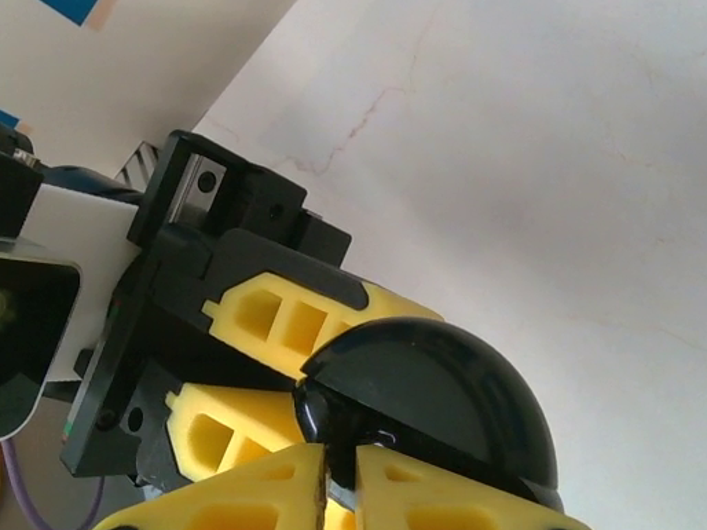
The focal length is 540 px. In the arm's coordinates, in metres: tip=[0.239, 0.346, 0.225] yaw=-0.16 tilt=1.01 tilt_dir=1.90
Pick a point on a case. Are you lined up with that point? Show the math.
Case: at (446, 386)
Where the gripper would land if lowered vertically: (608, 486)
Gap right in the image ≈ 0.021 m (measured in the arm's xy plane; from this camera angle, the point appears left of the landing spot)
Gap up in the image ≈ 0.013 m
Image right, in the arm's axes = (cos(yaw), sin(yaw)) = (cos(-0.16), sin(-0.16)) = (0.987, -0.159)
Image up, in the arm's axes = (-sin(yaw), cos(yaw)) = (0.159, 0.987)
Move = gap right × image right + gap up × image up = 0.021 × (0.987, -0.159) + 0.013 × (0.159, 0.987) = (0.023, 0.009) m
New position = tip + move = (0.239, 0.346) + (0.023, 0.009) = (0.262, 0.355) m
Length of the move = √(0.023² + 0.009²) = 0.025 m
Lined up (within 0.02 m)? 0.025 ≥ 0.02, so no
